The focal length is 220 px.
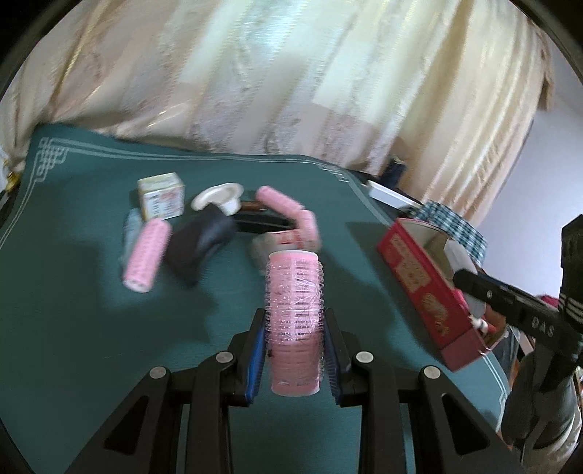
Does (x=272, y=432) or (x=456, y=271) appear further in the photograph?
(x=456, y=271)

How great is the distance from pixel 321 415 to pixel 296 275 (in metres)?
0.131

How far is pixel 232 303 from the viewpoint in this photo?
0.203 m

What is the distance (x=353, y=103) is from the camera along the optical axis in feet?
1.530

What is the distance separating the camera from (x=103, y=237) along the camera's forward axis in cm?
19.8

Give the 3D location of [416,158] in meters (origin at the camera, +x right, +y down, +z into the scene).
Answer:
(0.392, -0.314, 0.592)

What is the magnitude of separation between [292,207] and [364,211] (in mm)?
188

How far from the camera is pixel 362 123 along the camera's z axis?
525 millimetres

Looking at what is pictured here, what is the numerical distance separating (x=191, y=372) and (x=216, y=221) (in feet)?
0.532

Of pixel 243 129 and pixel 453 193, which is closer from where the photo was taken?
pixel 243 129

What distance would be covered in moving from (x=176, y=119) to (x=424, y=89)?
70.5cm

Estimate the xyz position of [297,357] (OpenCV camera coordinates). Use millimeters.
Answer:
(1, 46, 95)

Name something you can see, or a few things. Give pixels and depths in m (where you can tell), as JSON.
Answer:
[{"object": "white lid", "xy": [216, 193], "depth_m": 0.284}, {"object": "small carton", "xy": [162, 198], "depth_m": 0.232}, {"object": "green table cover", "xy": [73, 328]}, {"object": "pink hair roller", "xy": [294, 317], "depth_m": 0.098}]

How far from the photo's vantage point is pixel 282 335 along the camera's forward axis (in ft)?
0.315

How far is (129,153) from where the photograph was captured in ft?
1.072

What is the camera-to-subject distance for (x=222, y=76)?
0.290 meters

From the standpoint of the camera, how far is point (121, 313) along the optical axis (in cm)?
15.2

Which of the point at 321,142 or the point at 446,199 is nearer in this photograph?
the point at 321,142
